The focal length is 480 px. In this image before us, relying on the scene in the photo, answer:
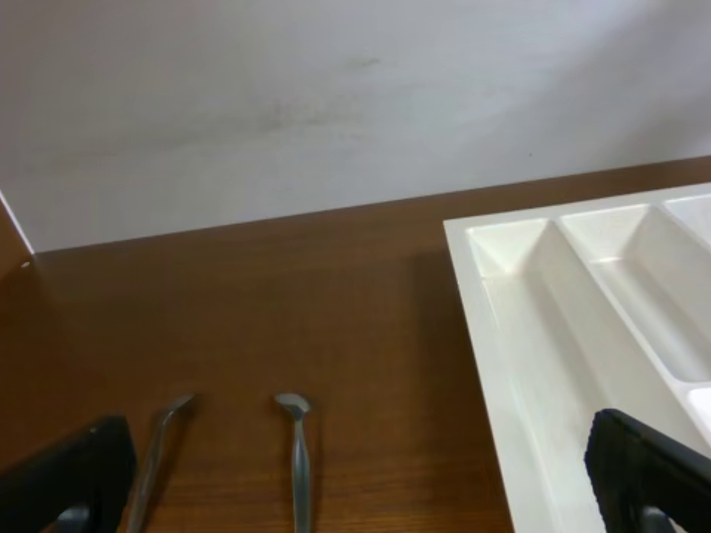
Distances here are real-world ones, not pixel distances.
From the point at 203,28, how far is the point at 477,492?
1.742ft

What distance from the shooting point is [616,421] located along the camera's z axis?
85mm

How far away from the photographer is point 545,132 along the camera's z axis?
0.56m

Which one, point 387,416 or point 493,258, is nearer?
point 387,416

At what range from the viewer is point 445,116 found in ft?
1.84

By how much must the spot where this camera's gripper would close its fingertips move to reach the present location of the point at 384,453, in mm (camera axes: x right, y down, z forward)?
(17, 79, 193)

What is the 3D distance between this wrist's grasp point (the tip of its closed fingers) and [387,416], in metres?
0.23

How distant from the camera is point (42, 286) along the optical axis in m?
0.59

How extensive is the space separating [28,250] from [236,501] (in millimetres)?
580

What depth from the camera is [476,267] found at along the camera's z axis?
36.0cm

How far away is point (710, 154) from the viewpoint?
0.56 m

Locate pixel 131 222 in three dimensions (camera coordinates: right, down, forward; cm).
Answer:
(-30.2, -5.9, 65.1)

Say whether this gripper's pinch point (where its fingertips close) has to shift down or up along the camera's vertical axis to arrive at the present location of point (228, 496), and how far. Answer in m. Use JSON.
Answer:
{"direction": "down", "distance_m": 0.101}

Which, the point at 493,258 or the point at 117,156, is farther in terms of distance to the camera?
the point at 117,156

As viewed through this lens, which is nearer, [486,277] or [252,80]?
[486,277]

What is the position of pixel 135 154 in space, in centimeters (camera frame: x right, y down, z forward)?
(-27.6, -14.0, 60.7)

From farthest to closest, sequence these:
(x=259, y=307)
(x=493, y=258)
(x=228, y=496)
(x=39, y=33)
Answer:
1. (x=39, y=33)
2. (x=259, y=307)
3. (x=493, y=258)
4. (x=228, y=496)

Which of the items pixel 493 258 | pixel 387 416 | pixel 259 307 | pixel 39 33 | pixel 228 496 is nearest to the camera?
pixel 228 496

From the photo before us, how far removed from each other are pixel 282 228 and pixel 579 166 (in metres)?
0.37

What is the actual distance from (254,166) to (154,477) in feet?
1.30

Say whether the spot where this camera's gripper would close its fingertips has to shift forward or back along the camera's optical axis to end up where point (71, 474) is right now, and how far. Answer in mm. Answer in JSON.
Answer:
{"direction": "back", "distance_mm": 19}

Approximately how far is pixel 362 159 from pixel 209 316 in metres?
0.27

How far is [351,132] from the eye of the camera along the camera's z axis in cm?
57.6

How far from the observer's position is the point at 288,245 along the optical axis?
55.7cm

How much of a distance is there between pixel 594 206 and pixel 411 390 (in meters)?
0.23

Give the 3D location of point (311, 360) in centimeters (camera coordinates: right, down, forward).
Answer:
(-3.4, 7.3, 37.4)

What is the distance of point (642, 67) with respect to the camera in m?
0.52
